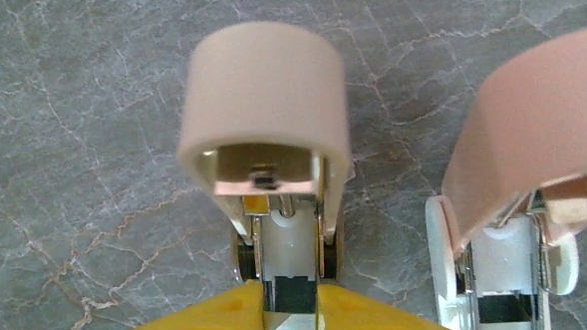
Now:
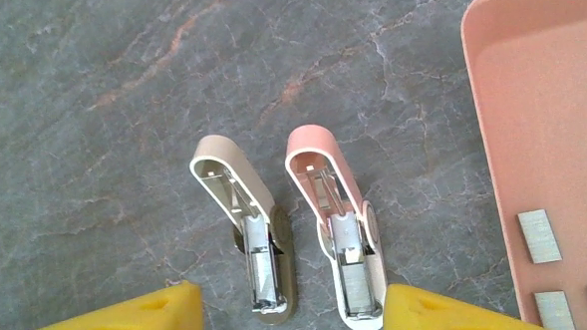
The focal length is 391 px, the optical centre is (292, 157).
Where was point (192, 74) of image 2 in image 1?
out of view
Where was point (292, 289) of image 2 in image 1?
out of view
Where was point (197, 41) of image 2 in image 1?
out of view
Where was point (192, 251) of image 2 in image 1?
[129, 251]
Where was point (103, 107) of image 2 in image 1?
out of view
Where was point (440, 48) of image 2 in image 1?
out of view
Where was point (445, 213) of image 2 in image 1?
out of view
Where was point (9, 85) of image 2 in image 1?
out of view
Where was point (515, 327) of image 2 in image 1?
on the gripper
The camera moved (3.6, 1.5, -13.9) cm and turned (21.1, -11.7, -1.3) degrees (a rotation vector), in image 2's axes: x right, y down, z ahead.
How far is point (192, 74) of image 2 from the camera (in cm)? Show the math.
In image 1: out of view, so can't triangulate
Depth by eye ~ 29.2 cm
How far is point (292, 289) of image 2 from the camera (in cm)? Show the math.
In image 1: out of view, so can't triangulate
Depth by eye ~ 22.0 cm
